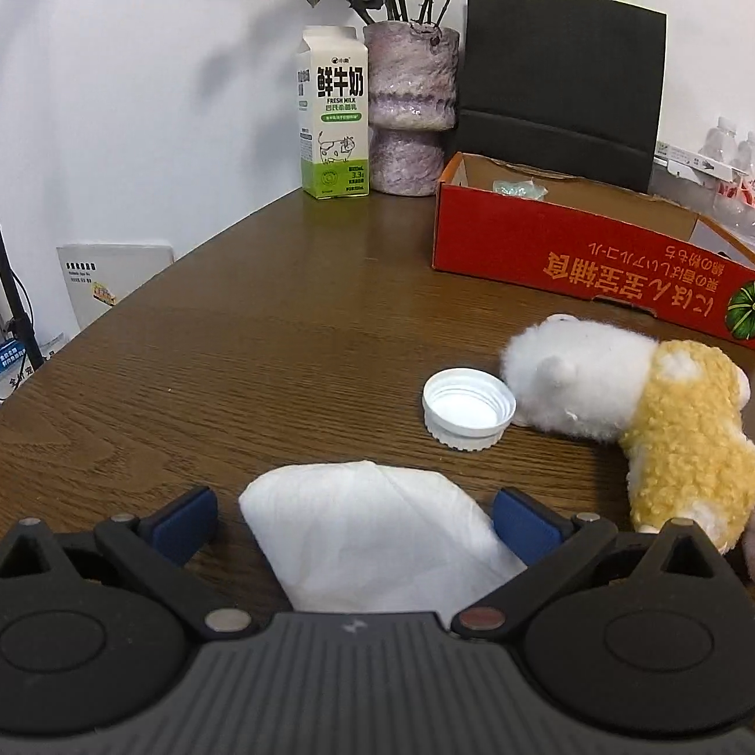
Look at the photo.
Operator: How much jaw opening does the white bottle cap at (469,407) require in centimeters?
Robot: 3.9
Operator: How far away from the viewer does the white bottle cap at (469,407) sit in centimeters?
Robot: 18.1
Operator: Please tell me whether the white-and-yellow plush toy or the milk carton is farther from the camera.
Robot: milk carton
